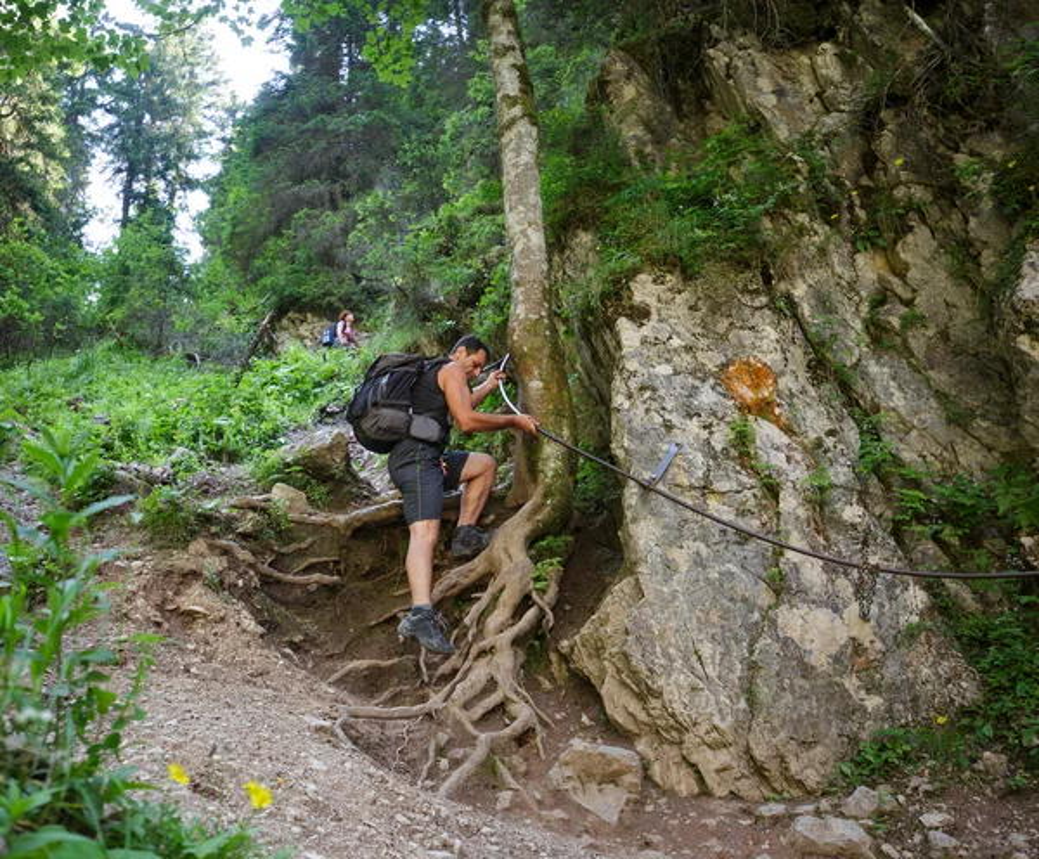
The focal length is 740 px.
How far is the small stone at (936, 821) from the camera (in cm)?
451.8
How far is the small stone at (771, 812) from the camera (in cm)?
469.1
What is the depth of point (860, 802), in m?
4.641
